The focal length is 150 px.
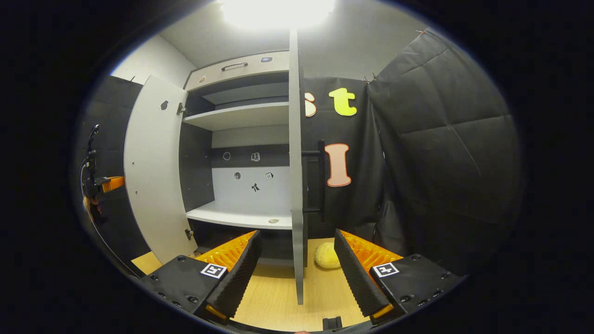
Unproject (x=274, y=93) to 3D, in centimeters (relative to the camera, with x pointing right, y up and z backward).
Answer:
(-8.1, 29.2, -43.5)

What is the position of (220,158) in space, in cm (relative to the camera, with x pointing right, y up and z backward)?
(-27.3, 4.6, -47.3)

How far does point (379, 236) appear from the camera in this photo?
0.517 metres

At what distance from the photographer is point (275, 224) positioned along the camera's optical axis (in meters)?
0.325

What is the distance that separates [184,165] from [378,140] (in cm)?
71.8

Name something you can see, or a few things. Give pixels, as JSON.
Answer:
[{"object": "wooden floor", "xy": [274, 297]}]

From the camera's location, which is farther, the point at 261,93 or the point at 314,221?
the point at 314,221

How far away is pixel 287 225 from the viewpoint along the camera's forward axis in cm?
31.7

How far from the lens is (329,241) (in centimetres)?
54.6

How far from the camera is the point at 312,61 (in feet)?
2.058

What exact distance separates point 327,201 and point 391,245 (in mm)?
368

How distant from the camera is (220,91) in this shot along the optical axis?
13.80 inches

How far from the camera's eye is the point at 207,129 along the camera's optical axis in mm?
428

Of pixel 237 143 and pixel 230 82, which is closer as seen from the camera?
pixel 230 82

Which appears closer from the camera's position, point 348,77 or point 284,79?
point 284,79

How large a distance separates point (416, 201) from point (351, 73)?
78.1cm

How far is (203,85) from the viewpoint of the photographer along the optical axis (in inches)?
11.33

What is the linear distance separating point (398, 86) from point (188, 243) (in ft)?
3.006
